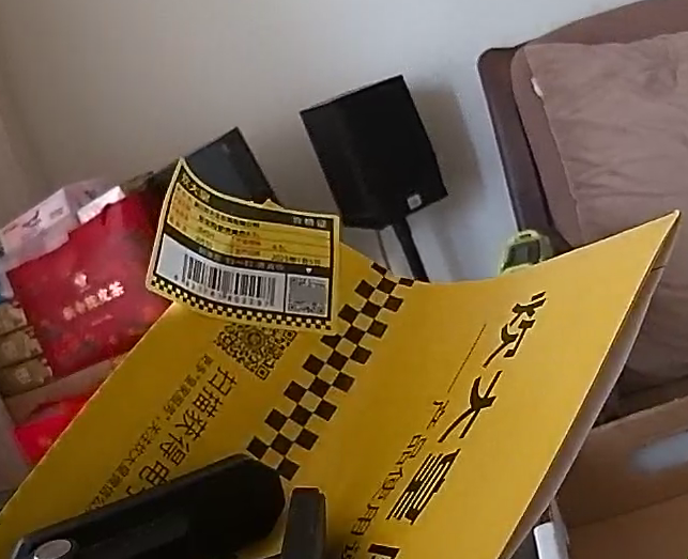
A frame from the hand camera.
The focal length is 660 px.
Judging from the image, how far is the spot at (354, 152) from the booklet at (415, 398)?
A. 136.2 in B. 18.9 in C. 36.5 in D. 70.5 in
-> C.
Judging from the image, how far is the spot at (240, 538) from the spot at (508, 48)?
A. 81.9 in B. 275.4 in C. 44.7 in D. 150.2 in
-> C.
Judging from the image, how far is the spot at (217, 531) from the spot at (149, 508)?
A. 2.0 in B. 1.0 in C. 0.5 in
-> C.
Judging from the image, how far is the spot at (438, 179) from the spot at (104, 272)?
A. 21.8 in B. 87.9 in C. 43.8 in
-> A.
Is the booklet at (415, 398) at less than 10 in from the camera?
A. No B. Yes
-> B.
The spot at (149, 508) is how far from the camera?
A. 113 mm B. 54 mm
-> A.
